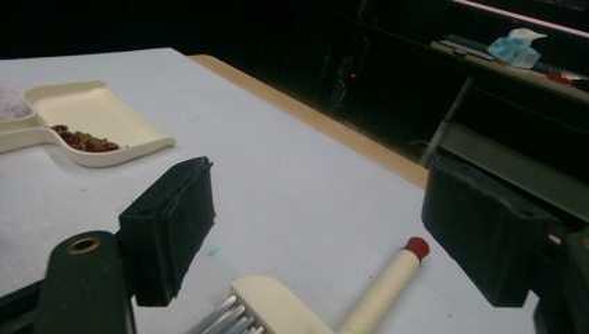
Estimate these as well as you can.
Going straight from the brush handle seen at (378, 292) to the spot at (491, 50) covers 1222 mm.
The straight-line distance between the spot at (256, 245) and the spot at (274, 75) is 1543 mm.
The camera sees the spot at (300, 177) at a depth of 367 mm.
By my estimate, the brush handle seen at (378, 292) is 236 mm from the camera.
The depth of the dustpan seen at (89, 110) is 385 mm.
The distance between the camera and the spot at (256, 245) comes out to 271 mm.
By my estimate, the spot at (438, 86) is 1521 mm from the camera.
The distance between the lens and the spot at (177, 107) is 438 mm.
